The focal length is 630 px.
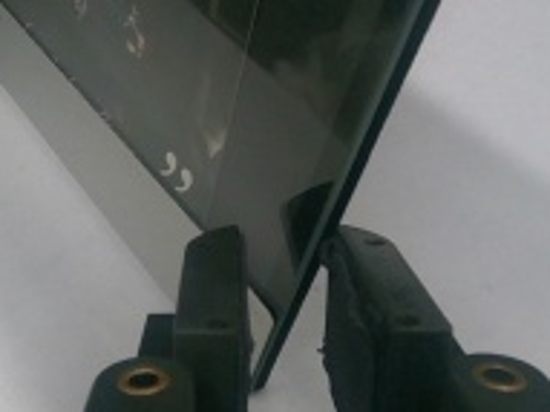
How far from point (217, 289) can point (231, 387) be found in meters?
0.014

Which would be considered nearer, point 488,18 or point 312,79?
point 312,79

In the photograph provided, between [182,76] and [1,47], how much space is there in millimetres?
110

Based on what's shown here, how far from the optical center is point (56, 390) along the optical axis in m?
0.131

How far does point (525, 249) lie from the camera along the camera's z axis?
6.44 inches

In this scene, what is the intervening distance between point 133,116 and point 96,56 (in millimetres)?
17

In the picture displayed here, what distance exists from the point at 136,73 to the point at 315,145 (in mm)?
44

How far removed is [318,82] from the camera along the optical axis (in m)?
0.074

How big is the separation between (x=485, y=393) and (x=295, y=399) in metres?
0.073

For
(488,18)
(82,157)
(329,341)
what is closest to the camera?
(329,341)

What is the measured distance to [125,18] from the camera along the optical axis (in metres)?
0.103

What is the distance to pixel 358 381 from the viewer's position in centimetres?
8.0

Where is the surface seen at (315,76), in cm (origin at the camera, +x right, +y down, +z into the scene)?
(0.5, -1.5, 7.4)

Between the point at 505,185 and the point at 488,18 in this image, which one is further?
the point at 488,18

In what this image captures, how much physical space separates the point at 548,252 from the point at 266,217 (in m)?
0.104

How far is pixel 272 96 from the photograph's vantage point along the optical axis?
3.15 inches

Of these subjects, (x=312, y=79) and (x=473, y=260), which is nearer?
(x=312, y=79)

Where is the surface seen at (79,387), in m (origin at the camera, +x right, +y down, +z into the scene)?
(-0.043, 0.040, 0.132)

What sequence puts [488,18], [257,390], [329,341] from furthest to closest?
[488,18] > [257,390] > [329,341]

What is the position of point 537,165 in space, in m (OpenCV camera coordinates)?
(0.073, -0.011, 0.181)

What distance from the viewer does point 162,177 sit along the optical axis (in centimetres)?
11.4

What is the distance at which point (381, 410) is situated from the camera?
7.5 cm

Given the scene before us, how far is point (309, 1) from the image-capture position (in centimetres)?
7.1
